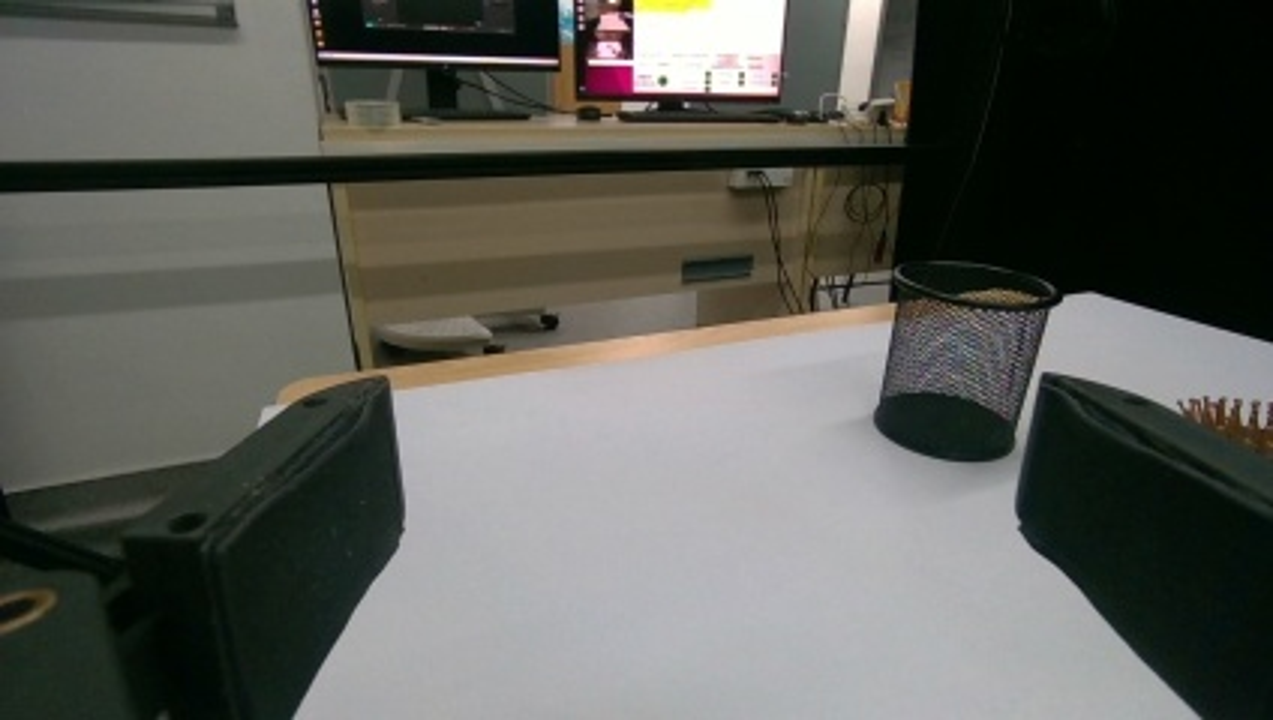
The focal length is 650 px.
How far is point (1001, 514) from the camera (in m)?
0.332
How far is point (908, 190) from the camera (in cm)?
156.9
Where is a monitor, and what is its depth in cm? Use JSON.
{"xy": [671, 52], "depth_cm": 179.1}
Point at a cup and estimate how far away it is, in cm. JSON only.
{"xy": [974, 307], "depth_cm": 34.4}
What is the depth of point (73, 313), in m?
1.201
